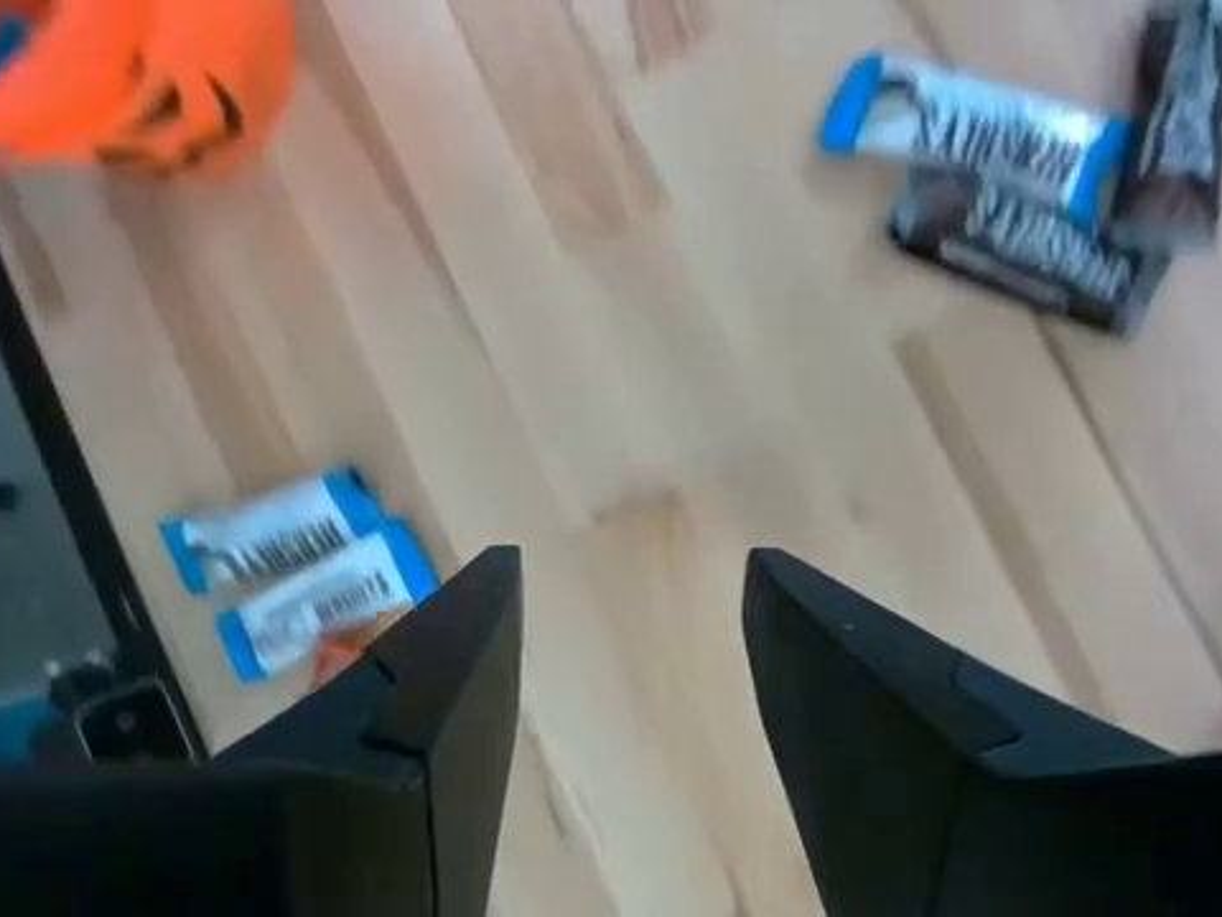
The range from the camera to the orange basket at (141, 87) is 0.258 metres.
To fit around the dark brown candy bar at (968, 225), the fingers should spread 0.028 metres.
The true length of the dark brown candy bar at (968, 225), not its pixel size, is 0.082 metres.
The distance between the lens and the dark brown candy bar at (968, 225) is 0.266 metres.
